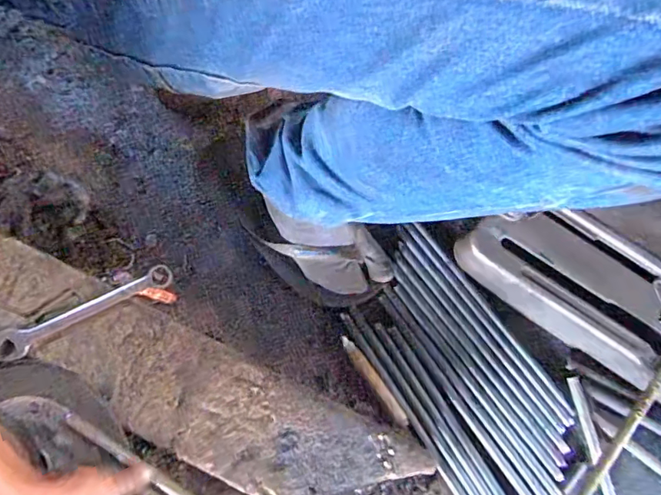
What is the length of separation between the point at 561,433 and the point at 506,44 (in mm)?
552

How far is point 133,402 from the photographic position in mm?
530

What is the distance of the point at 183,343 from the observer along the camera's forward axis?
21.38 inches

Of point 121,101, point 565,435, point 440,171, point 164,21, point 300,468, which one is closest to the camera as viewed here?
point 440,171

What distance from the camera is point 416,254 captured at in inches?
24.50

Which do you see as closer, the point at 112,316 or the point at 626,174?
the point at 626,174

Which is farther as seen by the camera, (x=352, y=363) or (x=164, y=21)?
(x=352, y=363)

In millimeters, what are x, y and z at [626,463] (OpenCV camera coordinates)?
(342, 251, 579)

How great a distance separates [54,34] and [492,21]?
27.27 inches

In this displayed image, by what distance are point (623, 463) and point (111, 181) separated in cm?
70.9

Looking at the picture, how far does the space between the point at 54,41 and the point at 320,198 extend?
1.683ft

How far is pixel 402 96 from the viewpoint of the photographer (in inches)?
8.41

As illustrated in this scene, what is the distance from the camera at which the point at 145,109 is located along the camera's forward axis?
0.655 meters

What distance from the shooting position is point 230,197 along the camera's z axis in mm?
631

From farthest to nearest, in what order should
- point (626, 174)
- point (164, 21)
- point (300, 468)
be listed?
point (300, 468), point (164, 21), point (626, 174)

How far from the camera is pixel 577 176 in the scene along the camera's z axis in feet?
0.653

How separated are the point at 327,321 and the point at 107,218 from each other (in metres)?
0.307

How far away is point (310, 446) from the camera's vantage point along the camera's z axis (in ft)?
1.745

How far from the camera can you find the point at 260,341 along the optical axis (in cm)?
60.2

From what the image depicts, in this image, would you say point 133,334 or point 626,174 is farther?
point 133,334

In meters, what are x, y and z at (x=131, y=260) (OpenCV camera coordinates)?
(-0.248, 0.016, 0.616)

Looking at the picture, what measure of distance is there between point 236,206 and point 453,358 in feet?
1.076

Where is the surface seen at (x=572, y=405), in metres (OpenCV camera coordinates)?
(0.287, 0.188, 0.592)
